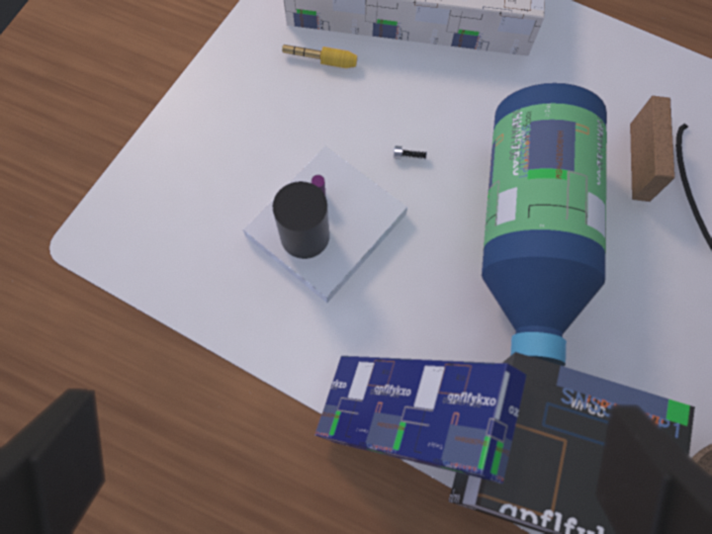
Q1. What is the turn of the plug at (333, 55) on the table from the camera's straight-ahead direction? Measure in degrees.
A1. 81

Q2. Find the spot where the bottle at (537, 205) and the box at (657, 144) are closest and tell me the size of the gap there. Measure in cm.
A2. 3.3

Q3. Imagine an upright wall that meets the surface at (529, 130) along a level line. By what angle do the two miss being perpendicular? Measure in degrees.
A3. 34

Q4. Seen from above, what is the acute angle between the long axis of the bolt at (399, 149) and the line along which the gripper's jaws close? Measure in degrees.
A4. 5

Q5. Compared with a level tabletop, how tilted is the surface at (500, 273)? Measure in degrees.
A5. 67

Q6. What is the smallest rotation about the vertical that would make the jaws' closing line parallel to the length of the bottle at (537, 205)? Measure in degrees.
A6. 83

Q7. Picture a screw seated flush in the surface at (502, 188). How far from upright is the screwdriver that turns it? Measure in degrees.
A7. 61

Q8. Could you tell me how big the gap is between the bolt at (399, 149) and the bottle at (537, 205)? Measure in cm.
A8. 4.4

